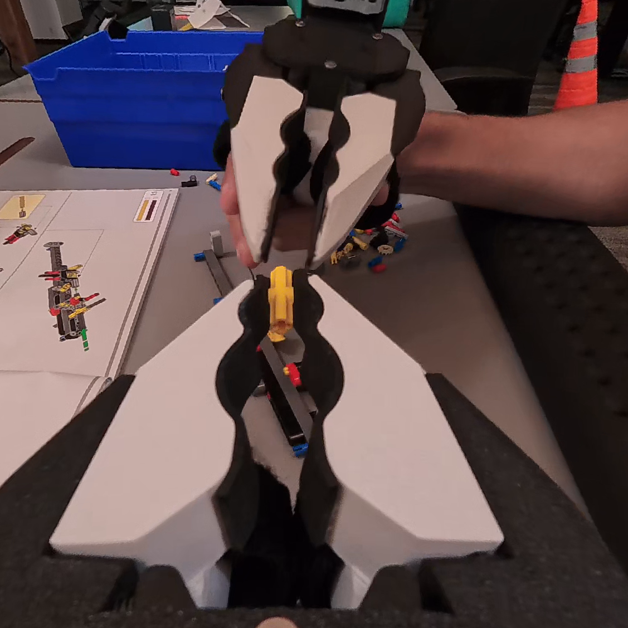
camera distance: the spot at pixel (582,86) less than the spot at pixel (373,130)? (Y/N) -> N.
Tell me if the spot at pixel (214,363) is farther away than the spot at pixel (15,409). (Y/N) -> N.
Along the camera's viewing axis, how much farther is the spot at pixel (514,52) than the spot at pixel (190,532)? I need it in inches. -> Compared with the spot at pixel (190,532), the spot at pixel (514,52) is farther from the lens by 41.8 inches.
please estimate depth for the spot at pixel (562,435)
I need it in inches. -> The spot at pixel (562,435) is at a depth of 9.5 inches.
